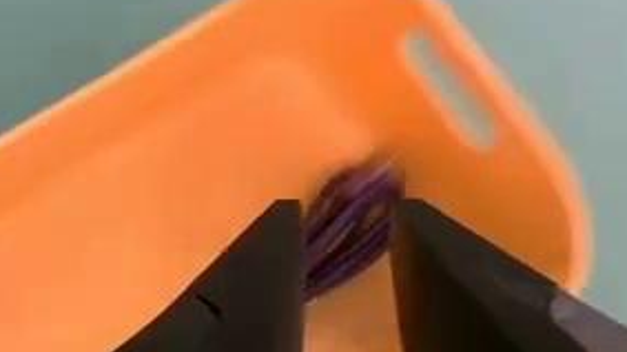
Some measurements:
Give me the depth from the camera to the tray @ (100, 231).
Roughly 10.3 in.
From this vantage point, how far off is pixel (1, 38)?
It's 10.7 in away.
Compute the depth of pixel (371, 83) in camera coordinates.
The camera is 10.5 in from pixel (371, 83).
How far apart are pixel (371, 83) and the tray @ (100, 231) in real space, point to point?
My estimate is 4.4 in.
